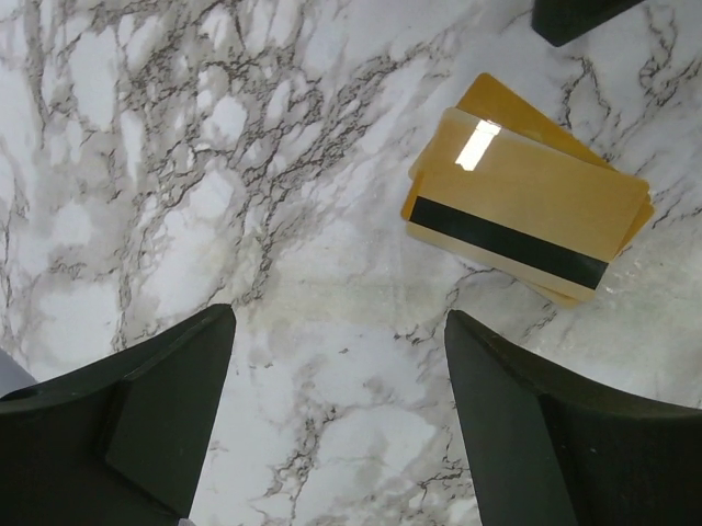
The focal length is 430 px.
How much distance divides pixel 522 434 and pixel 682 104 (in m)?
0.148

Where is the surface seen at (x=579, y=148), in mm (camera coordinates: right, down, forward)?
(91, -48, 171)

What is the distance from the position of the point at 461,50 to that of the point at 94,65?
214 millimetres

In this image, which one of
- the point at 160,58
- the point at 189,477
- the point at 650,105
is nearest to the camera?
the point at 189,477

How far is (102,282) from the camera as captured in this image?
30.1 centimetres

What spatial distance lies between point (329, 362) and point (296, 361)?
2.2 cm

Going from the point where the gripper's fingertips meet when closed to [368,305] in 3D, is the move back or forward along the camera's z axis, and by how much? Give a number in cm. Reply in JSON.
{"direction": "forward", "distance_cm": 7.8}

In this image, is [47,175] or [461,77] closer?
[461,77]

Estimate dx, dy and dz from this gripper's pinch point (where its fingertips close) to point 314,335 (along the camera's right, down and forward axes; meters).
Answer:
(-0.016, 0.020, 0.096)

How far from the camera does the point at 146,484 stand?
0.294 feet

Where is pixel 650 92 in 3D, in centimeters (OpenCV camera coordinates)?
(11.1, -6.6, 15.8)

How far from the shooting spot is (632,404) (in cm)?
7.1

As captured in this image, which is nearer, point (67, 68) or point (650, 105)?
point (650, 105)

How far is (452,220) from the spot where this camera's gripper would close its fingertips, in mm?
81

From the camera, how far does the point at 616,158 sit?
0.168 metres

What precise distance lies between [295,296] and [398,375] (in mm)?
72

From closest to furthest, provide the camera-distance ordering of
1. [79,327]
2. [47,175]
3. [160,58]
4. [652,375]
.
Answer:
[652,375] → [160,58] → [47,175] → [79,327]

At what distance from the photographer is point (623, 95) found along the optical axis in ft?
0.531

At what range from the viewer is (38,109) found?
0.279 meters

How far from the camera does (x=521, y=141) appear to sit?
0.178 m

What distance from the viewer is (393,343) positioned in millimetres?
228

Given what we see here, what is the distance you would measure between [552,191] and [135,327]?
27.7 centimetres

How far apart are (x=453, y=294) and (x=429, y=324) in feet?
0.069

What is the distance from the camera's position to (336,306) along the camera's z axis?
0.769 ft

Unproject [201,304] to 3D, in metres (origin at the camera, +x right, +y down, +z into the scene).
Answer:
(-0.097, 0.023, 0.271)

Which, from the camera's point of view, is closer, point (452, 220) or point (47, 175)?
point (452, 220)

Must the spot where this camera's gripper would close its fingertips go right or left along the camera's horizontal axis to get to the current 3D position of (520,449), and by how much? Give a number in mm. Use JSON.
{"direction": "right", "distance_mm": 38}
